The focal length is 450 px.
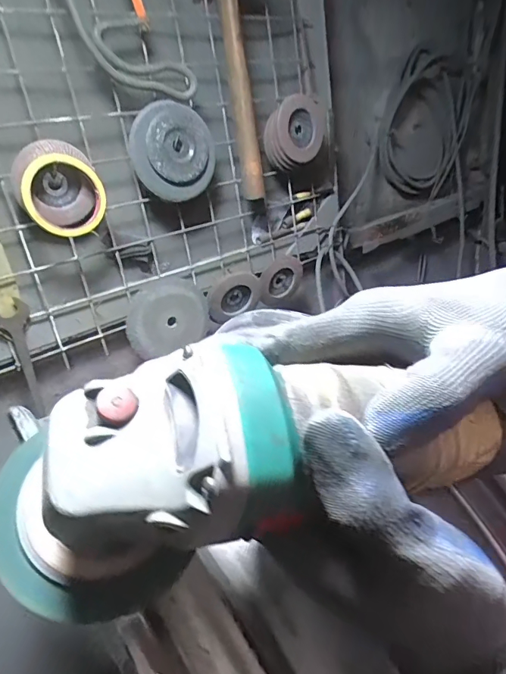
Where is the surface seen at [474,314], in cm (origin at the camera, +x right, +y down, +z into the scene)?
(10.5, -1.1, 21.1)

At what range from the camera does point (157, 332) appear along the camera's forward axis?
0.660 meters

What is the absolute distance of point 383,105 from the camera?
93.6 centimetres

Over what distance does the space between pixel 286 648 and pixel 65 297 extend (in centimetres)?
49.4

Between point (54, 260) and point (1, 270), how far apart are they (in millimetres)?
62

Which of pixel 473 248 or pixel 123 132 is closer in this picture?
pixel 123 132

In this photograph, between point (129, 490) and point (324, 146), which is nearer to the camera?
point (129, 490)

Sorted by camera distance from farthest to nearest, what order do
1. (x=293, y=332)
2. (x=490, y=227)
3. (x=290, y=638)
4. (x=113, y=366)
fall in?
(x=490, y=227) > (x=113, y=366) > (x=290, y=638) > (x=293, y=332)

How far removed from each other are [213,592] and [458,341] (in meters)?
0.173

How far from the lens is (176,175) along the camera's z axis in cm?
60.0

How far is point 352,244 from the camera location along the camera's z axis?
36.40 inches

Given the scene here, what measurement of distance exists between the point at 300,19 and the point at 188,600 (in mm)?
762

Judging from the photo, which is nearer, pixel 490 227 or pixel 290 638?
pixel 290 638

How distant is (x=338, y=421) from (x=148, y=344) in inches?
20.71

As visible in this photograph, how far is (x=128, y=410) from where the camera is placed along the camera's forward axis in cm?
17.1

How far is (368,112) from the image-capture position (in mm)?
941

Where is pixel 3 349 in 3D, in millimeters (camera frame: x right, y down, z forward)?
(-312, 16, 558)

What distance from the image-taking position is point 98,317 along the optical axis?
2.034ft

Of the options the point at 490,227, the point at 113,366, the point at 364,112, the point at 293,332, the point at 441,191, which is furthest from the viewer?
the point at 490,227

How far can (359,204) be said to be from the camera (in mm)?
983

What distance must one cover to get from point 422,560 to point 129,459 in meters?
0.112

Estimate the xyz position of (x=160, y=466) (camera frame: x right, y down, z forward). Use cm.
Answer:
(-3.4, 4.7, 16.1)

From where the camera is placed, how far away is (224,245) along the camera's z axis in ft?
2.333
